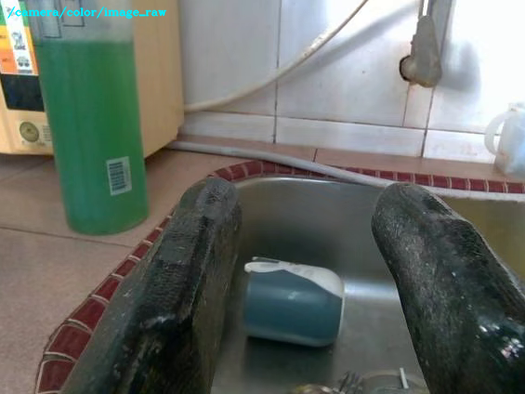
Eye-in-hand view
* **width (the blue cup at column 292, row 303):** 93 millimetres
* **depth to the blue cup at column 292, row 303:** 354 millimetres
